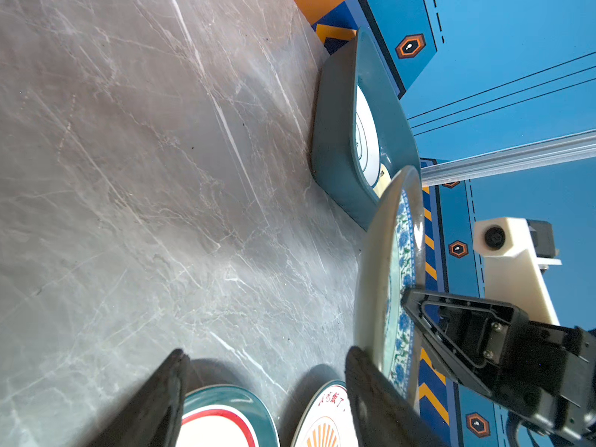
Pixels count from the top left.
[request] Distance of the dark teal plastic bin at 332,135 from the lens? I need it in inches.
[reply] 12.6 in
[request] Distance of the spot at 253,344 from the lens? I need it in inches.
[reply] 9.3 in
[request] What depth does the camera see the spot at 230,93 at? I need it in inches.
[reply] 9.5 in
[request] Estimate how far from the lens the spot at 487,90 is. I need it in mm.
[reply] 549 mm
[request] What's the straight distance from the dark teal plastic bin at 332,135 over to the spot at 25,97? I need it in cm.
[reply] 27.9 cm
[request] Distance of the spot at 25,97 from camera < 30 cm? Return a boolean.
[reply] True
